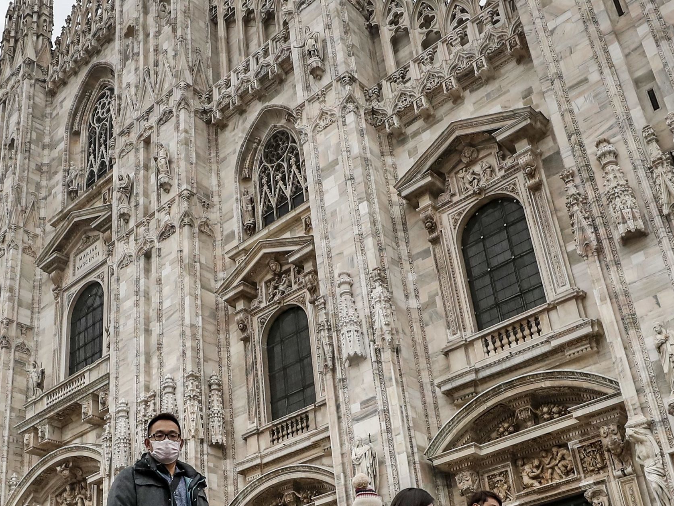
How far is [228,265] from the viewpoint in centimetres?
1870

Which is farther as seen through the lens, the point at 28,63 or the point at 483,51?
the point at 28,63

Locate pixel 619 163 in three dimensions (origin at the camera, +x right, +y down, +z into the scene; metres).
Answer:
(3.80, -1.20, 12.88)

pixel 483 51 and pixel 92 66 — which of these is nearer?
pixel 483 51

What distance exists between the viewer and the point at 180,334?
1739cm

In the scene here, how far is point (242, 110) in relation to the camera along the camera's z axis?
20267 mm

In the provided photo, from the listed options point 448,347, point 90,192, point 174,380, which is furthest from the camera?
point 90,192

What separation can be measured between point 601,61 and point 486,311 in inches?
160

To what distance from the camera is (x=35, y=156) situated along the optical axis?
2646 cm

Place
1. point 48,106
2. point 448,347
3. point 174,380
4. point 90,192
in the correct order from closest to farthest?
point 448,347 < point 174,380 < point 90,192 < point 48,106

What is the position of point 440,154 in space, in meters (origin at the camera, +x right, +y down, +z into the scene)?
(1.72, -1.67, 15.71)

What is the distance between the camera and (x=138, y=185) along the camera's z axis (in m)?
20.5

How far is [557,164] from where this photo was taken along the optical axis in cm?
1460

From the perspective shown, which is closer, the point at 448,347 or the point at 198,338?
the point at 448,347

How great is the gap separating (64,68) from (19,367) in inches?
406

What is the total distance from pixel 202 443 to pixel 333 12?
8.74 meters

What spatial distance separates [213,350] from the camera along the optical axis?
688 inches

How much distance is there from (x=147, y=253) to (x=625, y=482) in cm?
1127

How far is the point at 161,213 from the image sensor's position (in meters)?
19.4

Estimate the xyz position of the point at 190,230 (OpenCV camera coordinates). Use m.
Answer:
(-3.16, -0.49, 18.78)

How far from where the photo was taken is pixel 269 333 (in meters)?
17.3

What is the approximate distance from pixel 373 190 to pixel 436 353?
3.10 meters

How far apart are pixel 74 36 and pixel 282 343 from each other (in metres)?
15.8
